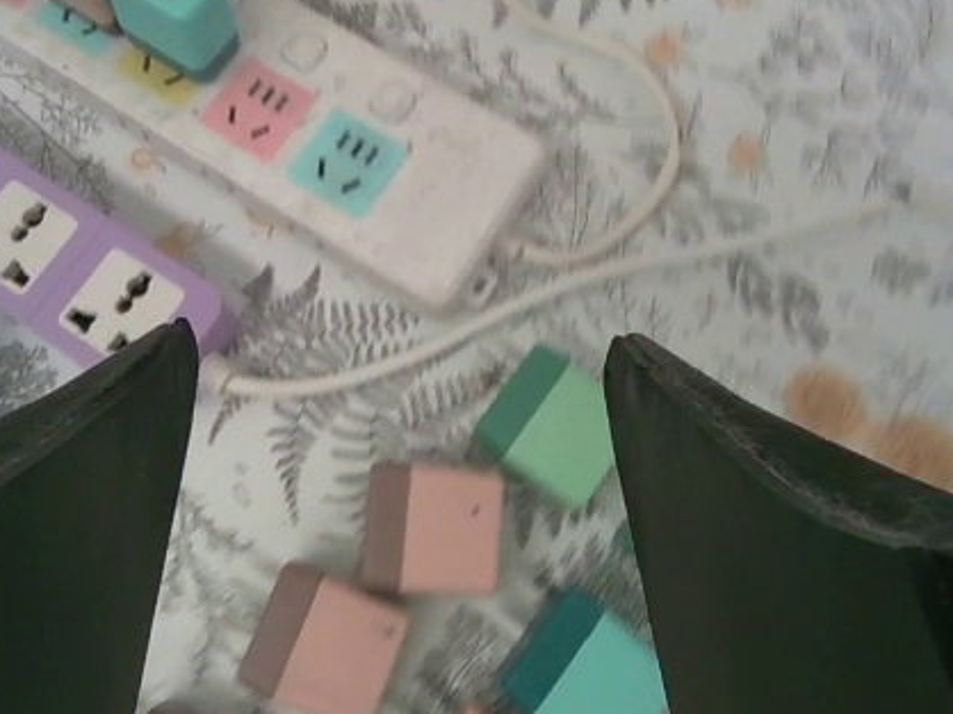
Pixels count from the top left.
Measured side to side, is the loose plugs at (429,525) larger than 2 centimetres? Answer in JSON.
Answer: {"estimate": true}
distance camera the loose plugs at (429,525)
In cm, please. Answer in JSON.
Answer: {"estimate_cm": 29.7}
